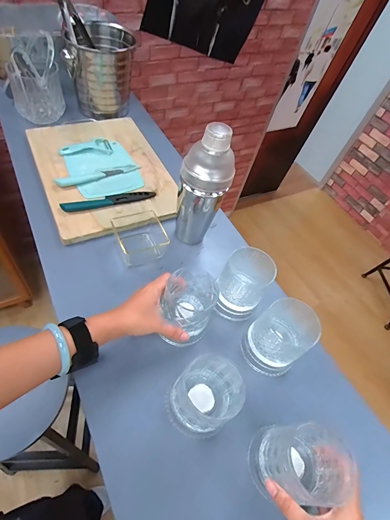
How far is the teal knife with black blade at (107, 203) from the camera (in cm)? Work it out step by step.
Edges: (61, 209), (156, 193)
Real size across the line of sight ≈ 20.2 cm
Size in the image = √((156 − 61)² + (209 − 193)²) = 96 px
Focal length ≈ 300 px
Depth = focal length × real size / size in the image = 300 × 20.2 / 96 = 63.1 cm
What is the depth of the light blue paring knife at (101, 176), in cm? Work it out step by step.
Edges: (56, 184), (139, 168)
Real size across the line of sight ≈ 18.9 cm
Size in the image = √((139 − 56)² + (184 − 168)²) = 85 px
Depth = focal length × real size / size in the image = 300 × 18.9 / 85 = 66.7 cm
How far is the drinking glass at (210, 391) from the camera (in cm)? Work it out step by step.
Edges: (235, 365), (175, 425)
Real size across the line of sight ≈ 11.4 cm
Size in the image = √((235 − 175)² + (425 − 365)²) = 85 px
Depth = focal length × real size / size in the image = 300 × 11.4 / 85 = 40.2 cm
